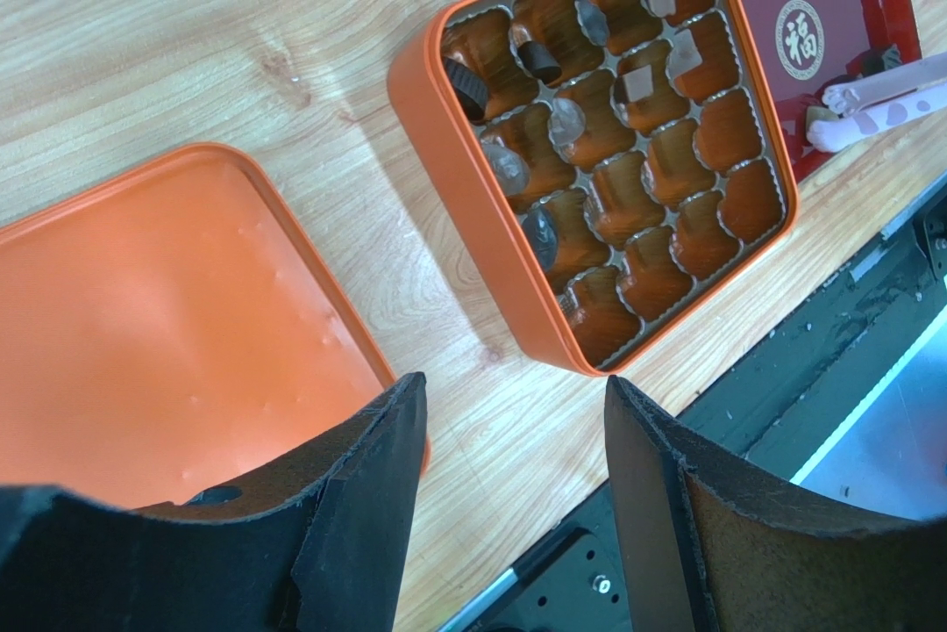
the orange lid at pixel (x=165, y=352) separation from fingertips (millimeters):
173
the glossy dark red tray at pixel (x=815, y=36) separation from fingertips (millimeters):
421
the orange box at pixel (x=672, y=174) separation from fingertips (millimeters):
240
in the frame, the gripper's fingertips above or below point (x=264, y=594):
above
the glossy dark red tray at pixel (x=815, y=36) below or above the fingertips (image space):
above
